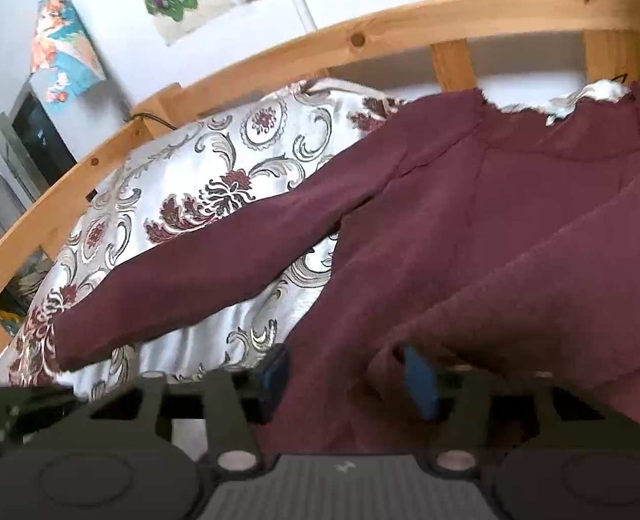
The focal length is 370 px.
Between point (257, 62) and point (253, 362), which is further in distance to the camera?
point (257, 62)

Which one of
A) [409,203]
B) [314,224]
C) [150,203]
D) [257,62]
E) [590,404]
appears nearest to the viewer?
[590,404]

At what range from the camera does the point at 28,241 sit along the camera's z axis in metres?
0.477

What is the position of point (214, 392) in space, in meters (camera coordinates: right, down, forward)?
(-0.026, 0.031, 0.083)

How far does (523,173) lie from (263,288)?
28.1cm

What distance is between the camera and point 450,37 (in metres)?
0.364

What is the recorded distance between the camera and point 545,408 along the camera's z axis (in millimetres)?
67

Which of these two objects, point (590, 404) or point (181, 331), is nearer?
point (590, 404)

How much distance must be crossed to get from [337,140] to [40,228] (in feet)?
1.638

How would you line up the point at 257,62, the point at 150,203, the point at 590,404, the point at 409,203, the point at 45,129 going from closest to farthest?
the point at 590,404, the point at 409,203, the point at 150,203, the point at 257,62, the point at 45,129

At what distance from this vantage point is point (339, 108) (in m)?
0.461

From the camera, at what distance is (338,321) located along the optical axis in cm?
30.4

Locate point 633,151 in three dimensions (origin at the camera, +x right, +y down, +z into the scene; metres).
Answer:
(0.266, -0.095, 0.226)

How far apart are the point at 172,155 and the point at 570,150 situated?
1.600 ft

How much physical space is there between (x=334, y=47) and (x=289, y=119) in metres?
0.117

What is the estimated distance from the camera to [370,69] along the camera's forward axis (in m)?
0.459

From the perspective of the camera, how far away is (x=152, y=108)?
0.626m

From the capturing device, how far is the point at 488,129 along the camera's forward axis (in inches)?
13.70

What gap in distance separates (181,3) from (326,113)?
1.262ft

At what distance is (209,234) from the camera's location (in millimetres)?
421

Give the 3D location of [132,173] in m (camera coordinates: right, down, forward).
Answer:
(-0.282, -0.128, 0.498)

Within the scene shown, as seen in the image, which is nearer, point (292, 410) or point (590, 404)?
point (590, 404)

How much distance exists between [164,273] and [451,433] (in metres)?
0.389
